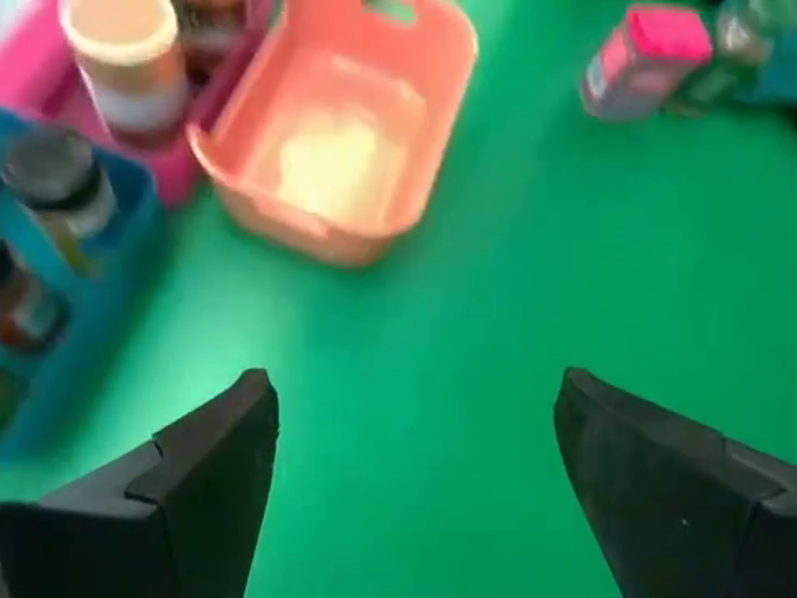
- In the gripper's own frame, where vertically is the pink tray located at (30, 82) compared with the gripper's line of pointing?
- Shift 74 mm up to line up.
- In your own frame, how far and which ways do you need to move to touch the orange plastic tray located at (321, 150)?
- The orange plastic tray located at (321, 150) is 46 mm to the left, 26 mm up and 338 mm forward.
- Determine the axial distance between the fingertips and the pink tray located at (30, 82).
- Roughly 293 mm ahead of the tips.
- what's the side-to-side gap from the fingers to the pink tray located at (30, 82)
- 238 mm to the left, roughly.
